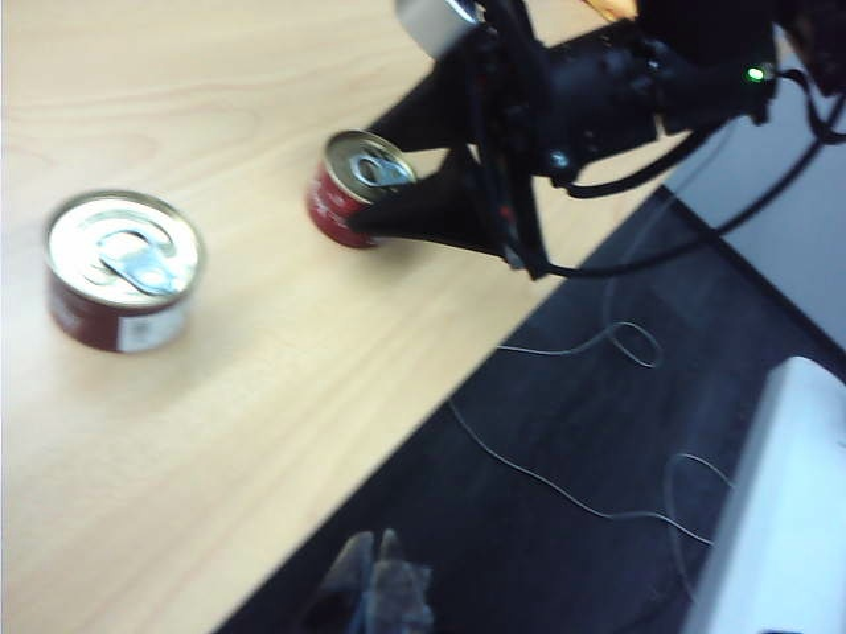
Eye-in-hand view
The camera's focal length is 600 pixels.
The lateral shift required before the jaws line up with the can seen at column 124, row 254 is 11 cm left.
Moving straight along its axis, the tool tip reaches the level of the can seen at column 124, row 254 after 15 cm.
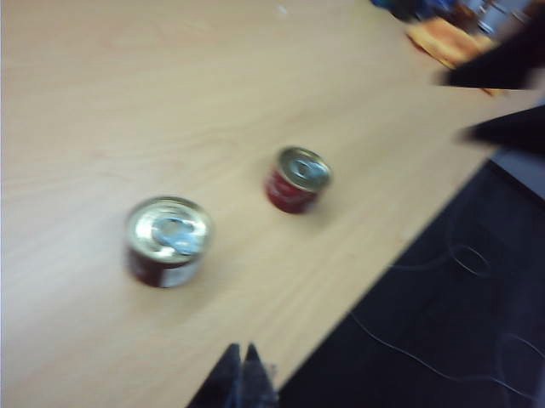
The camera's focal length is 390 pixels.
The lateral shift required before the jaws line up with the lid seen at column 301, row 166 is 3 cm right.
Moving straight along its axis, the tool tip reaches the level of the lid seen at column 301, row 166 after 26 cm.
